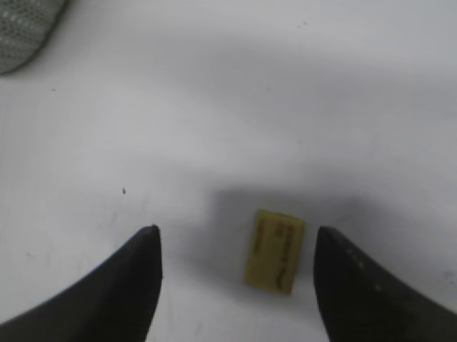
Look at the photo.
gripper advance to level with the eraser at pixel (275, 251):
3 centimetres
